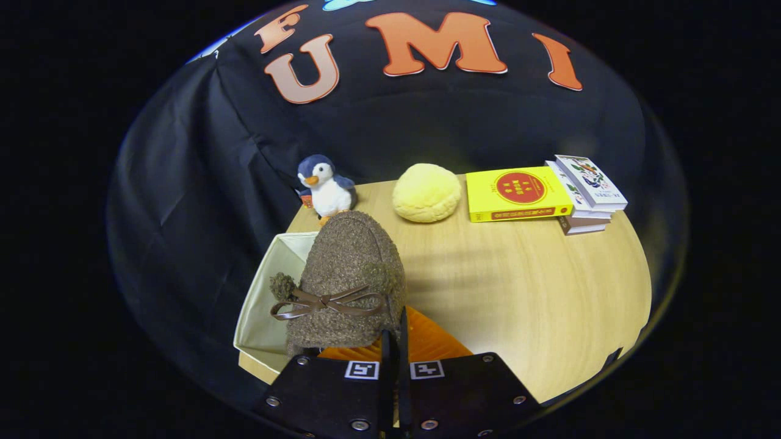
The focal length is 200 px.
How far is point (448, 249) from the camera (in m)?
0.439
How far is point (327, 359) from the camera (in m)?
0.064
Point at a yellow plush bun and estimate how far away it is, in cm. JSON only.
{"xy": [427, 189], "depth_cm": 43.3}
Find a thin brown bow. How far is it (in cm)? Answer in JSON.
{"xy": [337, 299], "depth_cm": 11.6}
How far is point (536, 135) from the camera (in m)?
0.452
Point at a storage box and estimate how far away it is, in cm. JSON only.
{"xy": [261, 331], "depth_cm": 25.1}
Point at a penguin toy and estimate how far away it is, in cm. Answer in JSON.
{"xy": [334, 197], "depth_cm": 53.7}
